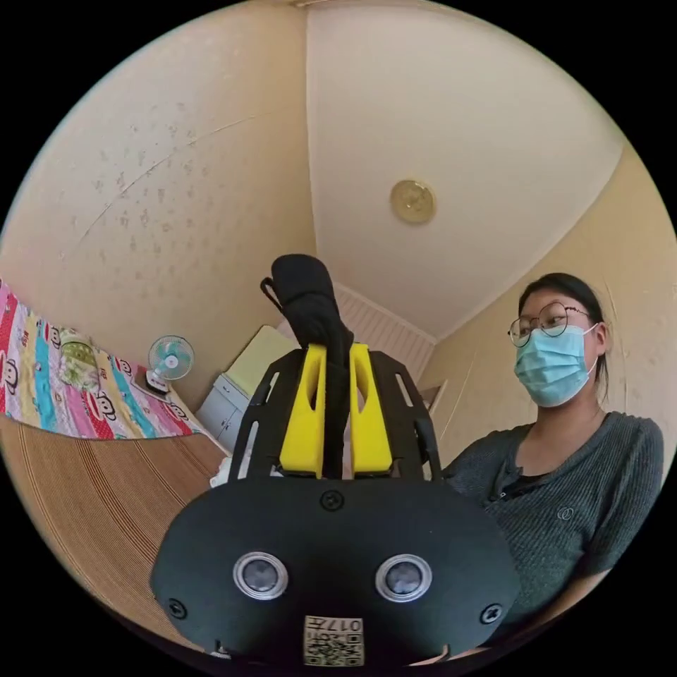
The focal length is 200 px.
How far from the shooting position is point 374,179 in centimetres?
170.1

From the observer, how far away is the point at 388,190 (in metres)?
1.758

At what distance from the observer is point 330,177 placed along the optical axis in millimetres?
1874

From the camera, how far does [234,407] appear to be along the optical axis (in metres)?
2.147

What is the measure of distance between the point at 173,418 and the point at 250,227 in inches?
71.41

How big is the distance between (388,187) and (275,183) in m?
1.197

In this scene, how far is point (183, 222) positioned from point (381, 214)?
2.064m

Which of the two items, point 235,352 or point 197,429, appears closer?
point 197,429

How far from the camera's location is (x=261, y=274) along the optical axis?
2173 mm

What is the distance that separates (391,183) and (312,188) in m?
1.074

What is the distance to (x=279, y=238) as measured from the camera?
2123mm

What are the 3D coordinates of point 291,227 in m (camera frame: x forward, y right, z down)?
(2.200, -0.644, -1.481)

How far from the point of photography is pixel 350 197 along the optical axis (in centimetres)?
202.7

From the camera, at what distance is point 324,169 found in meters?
1.799

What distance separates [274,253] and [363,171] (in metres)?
1.411

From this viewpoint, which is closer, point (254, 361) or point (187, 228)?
point (187, 228)

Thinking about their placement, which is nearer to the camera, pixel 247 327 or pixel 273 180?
pixel 273 180

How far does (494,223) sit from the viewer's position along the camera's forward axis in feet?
4.541

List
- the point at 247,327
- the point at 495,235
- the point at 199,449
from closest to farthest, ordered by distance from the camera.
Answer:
the point at 199,449 → the point at 495,235 → the point at 247,327

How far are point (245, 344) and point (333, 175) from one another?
2468 millimetres

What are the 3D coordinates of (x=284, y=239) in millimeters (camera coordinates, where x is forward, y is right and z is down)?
(2206, -724, -1313)

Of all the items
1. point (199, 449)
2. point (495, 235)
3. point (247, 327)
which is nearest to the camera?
point (199, 449)

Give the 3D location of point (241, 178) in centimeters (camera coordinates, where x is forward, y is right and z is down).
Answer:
(120.3, -86.7, -142.2)
